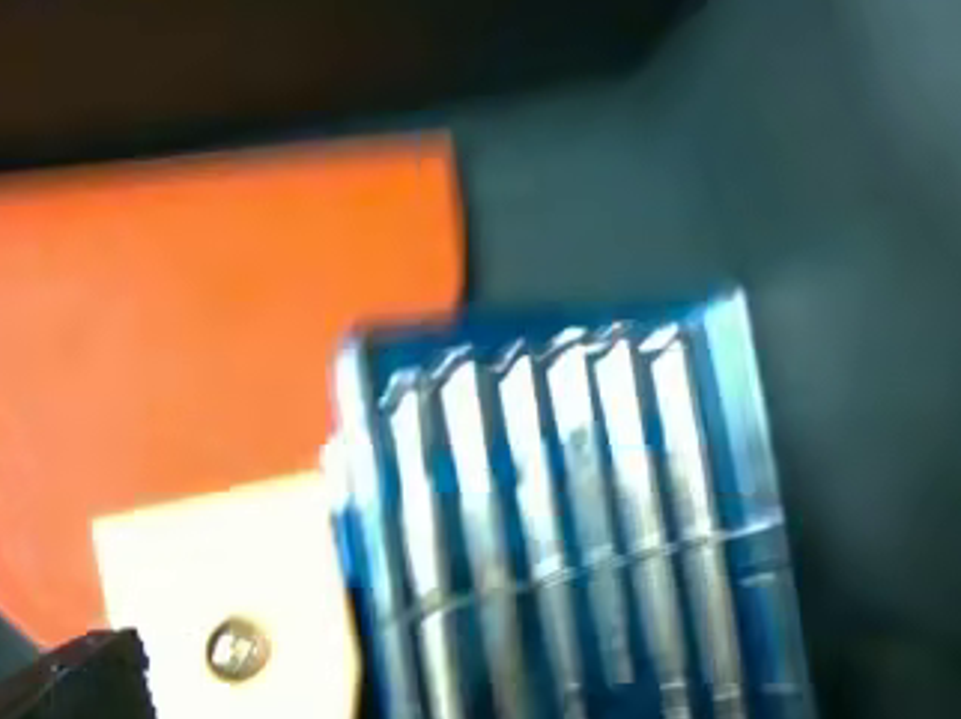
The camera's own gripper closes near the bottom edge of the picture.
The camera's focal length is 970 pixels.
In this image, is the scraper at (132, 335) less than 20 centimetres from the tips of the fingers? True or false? True
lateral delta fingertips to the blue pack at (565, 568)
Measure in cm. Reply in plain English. Just about 0.7 centimetres to the left.
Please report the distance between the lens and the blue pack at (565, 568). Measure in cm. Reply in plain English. Roughly 17.8 centimetres.
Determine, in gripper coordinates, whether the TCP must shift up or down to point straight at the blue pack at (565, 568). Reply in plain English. The gripper should go down.
